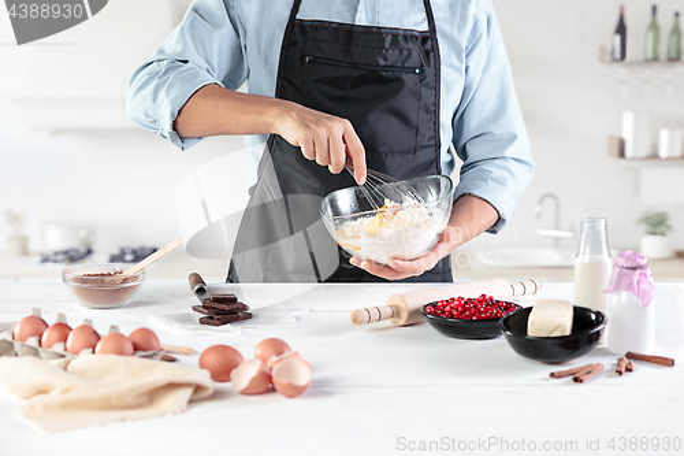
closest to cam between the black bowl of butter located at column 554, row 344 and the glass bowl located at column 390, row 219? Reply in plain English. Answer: The black bowl of butter is closer.
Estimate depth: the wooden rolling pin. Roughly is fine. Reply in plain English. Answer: Looks like 178 cm.
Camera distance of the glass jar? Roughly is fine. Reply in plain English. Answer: Approximately 159 cm.
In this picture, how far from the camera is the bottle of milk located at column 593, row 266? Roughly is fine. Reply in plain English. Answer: Roughly 169 cm from the viewpoint.
